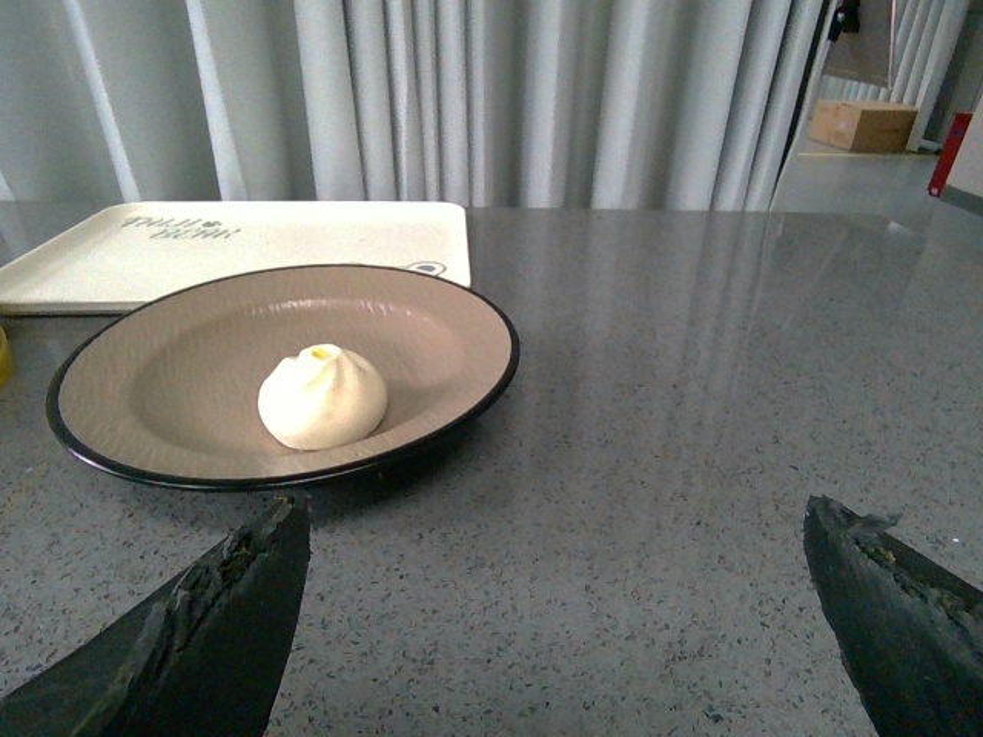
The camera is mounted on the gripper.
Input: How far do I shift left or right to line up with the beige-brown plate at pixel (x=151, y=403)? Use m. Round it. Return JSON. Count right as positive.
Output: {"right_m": -0.17}
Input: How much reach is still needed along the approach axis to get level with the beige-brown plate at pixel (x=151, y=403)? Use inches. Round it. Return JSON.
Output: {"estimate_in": 7}
